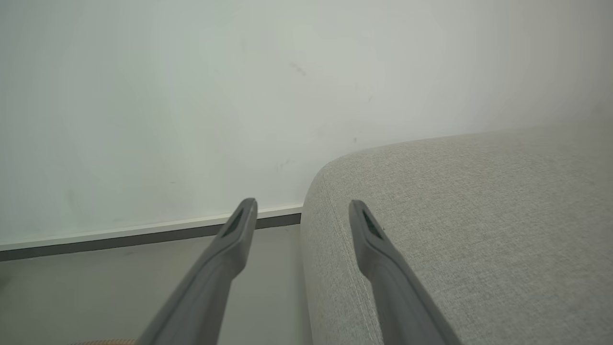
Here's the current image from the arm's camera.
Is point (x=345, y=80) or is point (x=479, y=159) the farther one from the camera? point (x=345, y=80)
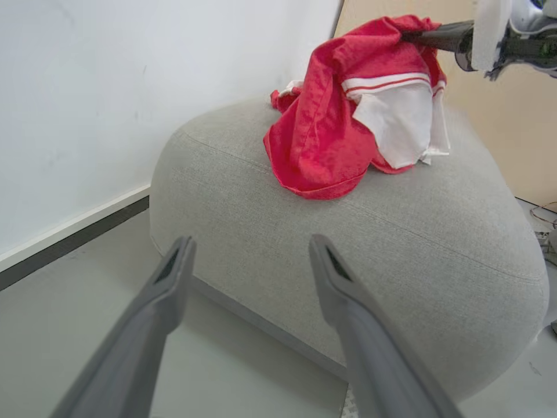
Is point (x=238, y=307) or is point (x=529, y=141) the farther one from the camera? point (x=529, y=141)
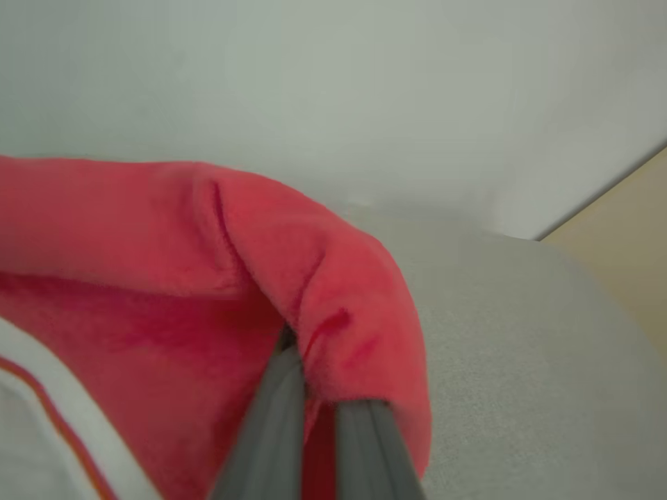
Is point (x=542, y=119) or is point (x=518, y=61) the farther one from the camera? point (x=542, y=119)
